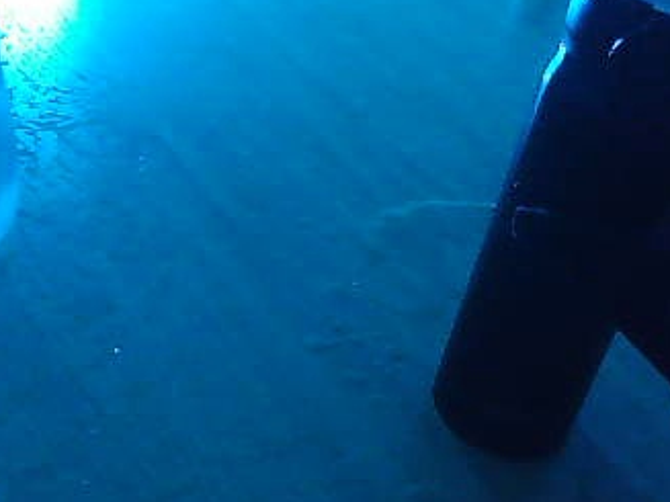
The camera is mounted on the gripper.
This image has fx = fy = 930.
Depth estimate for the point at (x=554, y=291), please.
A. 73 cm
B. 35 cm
B. 35 cm
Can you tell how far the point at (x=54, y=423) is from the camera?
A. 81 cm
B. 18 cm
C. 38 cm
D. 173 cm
C. 38 cm
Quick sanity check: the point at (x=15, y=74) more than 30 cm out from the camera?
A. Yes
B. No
A. Yes
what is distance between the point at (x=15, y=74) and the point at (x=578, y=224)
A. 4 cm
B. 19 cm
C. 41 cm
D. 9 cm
C. 41 cm
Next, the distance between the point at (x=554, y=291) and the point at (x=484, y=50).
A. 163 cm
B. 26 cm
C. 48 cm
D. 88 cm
C. 48 cm
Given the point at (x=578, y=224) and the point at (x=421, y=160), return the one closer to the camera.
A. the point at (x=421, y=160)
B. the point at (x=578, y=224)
B. the point at (x=578, y=224)
